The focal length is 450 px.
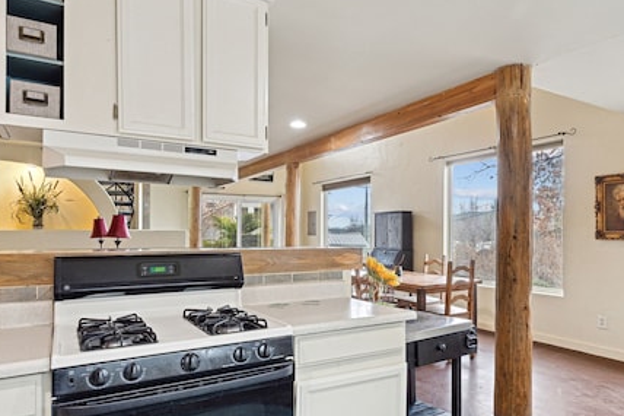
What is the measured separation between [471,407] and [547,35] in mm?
2515

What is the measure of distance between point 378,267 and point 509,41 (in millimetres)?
1568

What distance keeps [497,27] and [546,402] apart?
264 centimetres

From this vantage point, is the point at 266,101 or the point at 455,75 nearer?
the point at 266,101

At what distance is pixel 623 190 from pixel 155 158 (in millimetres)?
4262

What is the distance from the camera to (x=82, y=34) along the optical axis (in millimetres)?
1879

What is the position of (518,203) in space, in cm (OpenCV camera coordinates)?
(139, -3, 297)

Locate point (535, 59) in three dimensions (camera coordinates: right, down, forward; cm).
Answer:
(147, -97, 293)

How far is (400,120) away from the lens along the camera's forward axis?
14.0ft

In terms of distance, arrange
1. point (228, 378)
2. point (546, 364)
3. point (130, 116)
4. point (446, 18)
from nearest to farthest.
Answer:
1. point (228, 378)
2. point (130, 116)
3. point (446, 18)
4. point (546, 364)

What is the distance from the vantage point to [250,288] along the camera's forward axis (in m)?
2.32

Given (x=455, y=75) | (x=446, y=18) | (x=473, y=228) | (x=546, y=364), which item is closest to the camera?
(x=446, y=18)

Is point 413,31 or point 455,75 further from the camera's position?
point 455,75

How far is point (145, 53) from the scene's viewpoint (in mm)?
1979

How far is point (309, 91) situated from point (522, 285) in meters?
2.26

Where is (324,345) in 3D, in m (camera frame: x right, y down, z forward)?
(0.06, 0.57, 1.85)

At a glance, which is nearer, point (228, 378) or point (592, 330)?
point (228, 378)

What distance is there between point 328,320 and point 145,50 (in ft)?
4.51

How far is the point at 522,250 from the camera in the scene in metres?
2.94

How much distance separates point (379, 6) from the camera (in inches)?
93.2

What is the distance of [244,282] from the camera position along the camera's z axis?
2263 mm

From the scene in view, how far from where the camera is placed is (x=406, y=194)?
670cm

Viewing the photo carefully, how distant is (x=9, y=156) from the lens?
6.16 m
